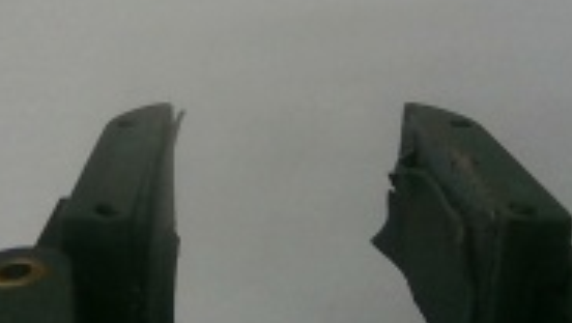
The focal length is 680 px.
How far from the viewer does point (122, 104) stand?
0.186m

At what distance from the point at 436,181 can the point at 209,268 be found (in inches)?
3.13

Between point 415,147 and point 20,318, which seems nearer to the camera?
point 20,318

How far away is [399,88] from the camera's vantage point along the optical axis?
166mm

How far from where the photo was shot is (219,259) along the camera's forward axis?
0.157 meters

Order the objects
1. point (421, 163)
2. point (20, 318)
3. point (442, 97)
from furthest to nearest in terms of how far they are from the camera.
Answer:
point (442, 97)
point (421, 163)
point (20, 318)

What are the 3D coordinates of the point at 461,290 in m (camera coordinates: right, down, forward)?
(0.020, 0.015, 0.082)

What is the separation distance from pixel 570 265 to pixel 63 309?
5.2cm

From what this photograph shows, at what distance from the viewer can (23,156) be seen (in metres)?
0.186

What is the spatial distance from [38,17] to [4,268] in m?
0.161

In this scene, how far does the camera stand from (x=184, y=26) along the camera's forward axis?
192 millimetres

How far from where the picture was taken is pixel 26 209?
178 millimetres

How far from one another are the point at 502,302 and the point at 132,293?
0.132 ft

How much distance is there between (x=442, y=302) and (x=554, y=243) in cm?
1.8

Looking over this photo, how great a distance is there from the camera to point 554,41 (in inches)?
6.33

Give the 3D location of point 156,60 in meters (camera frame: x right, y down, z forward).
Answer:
(-0.037, -0.029, 0.189)

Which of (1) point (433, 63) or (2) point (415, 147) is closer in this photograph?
(2) point (415, 147)

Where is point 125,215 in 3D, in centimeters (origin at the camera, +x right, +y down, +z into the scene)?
(-1.8, 0.6, 7.4)

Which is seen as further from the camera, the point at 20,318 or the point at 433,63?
the point at 433,63

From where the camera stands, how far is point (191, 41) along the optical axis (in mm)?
188

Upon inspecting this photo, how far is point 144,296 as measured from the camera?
0.076 meters

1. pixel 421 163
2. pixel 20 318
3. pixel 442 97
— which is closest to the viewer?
pixel 20 318

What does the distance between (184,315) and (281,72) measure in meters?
0.066
